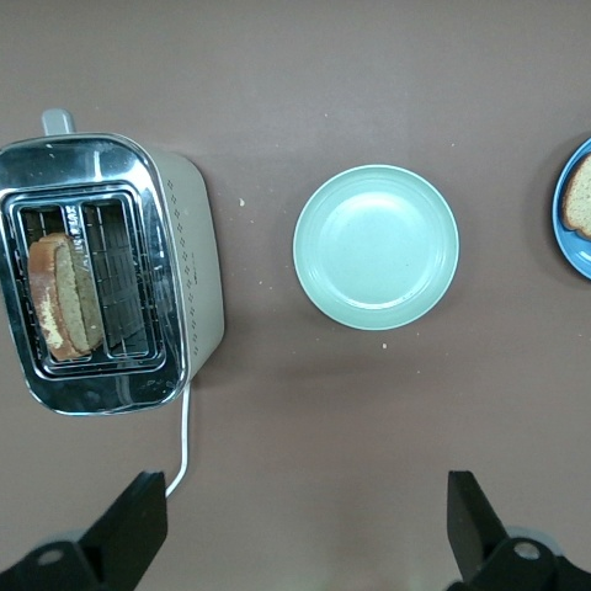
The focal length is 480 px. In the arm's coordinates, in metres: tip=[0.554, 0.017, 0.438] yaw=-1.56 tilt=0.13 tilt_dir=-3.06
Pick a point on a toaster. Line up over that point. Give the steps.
Toaster: at (128, 202)
Going straight down, the gripper lands at: (327, 273)
Offset right in the image ≈ -0.162 m
Offset up in the image ≈ 0.093 m
Image right, in the arm's axes = (cos(yaw), sin(yaw)) = (cos(-1.56), sin(-1.56)) = (0.011, -1.000)
Image up, in the arm's axes = (-sin(yaw), cos(yaw)) = (1.000, 0.011)
Move = offset right × image right + offset up × image up = -0.162 × (0.011, -1.000) + 0.093 × (1.000, 0.011) = (0.091, 0.163) m
Target = tip + move = (0.554, 0.017) + (0.091, 0.163) = (0.645, 0.180) m
Distance to move = √(0.091² + 0.163²) = 0.187 m
Lined up already (within 0.02 m)? 0.187 ≥ 0.02, so no
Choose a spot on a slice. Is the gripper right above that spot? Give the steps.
Slice: at (59, 277)
Going straight down, the gripper lands at: (327, 273)
Offset right in the image ≈ -0.209 m
Offset up in the image ≈ 0.036 m
Image right, in the arm's axes = (cos(yaw), sin(yaw)) = (cos(-1.56), sin(-1.56)) = (0.011, -1.000)
Image up, in the arm's axes = (-sin(yaw), cos(yaw)) = (1.000, 0.011)
Move = offset right × image right + offset up × image up = -0.209 × (0.011, -1.000) + 0.036 × (1.000, 0.011) = (0.034, 0.209) m
Target = tip + move = (0.554, 0.017) + (0.034, 0.209) = (0.588, 0.226) m
Distance to move = √(0.034² + 0.209²) = 0.212 m
Lined up (within 0.02 m)? 0.212 ≥ 0.02, so no
